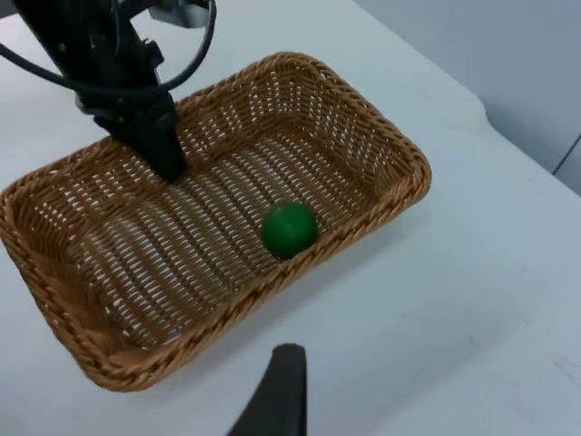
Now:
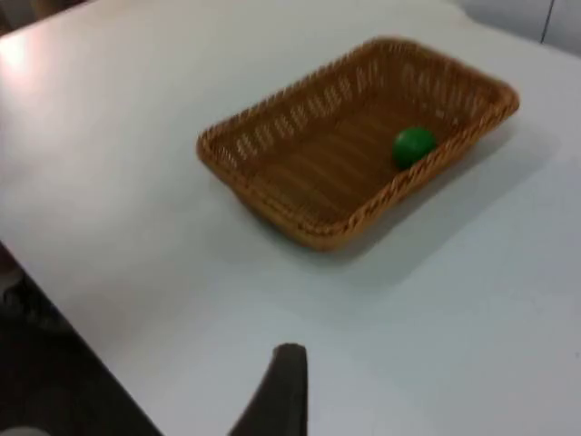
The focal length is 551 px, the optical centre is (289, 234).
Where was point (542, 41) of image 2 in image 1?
[553, 173]
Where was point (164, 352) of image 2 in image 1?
out of view
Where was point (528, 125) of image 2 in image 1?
[523, 297]
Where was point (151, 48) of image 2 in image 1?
hidden
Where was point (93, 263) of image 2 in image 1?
[26, 409]
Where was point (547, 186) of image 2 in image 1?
[528, 389]
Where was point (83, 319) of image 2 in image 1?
out of view
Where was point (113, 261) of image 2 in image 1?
[50, 409]
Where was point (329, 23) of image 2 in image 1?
hidden
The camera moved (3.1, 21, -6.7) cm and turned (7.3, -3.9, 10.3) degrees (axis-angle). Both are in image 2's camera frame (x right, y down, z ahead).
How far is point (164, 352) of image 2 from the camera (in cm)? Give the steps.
Match in image 1: out of view, so can't triangulate
Depth ≈ 44.7 cm
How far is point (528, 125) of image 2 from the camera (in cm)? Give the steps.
Match in image 1: (523, 297)
Lens distortion: small
Without the rotation = (523, 297) rotated by (-7.3, 3.9, -10.3) degrees = (588, 323)
Disparity in y = 323 − 125 = 198 px
Pixels from centre = 323 − 234 = 89 px
Depth = (focal length × move down − pixels from centre × move ahead) / disparity = (551 × 21 − 89 × (-6.7)) / 198 = (11571 − (-596.3)) / 198 = 12167.3 / 198 = 61.5 cm
